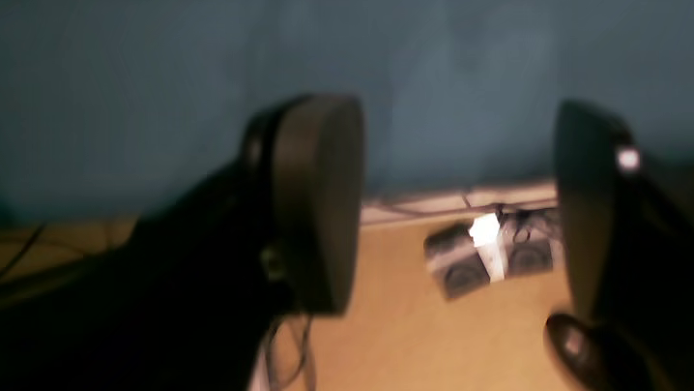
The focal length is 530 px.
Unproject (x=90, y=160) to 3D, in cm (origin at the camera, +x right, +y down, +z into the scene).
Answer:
(-13.6, -2.0, 32.2)

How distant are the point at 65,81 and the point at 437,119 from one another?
20.4 cm

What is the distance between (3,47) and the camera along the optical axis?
32.6cm

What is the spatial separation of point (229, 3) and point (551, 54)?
170mm

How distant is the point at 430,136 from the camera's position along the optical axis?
0.27 m

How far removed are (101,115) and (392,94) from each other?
0.525 feet

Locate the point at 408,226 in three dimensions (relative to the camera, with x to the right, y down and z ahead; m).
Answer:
(0.033, 0.016, 0.281)

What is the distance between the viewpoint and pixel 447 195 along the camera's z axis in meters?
0.27

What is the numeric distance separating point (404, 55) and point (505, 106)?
5.8cm

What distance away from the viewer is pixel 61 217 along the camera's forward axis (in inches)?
13.07

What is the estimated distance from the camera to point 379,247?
0.29 m

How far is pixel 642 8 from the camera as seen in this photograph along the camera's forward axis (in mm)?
228

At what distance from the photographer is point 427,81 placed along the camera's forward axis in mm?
265

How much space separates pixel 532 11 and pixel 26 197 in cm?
29.2

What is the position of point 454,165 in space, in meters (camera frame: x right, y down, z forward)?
(0.056, -0.015, 0.267)

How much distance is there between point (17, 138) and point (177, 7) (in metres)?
0.12

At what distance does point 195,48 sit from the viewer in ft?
0.98

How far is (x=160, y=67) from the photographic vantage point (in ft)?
1.00
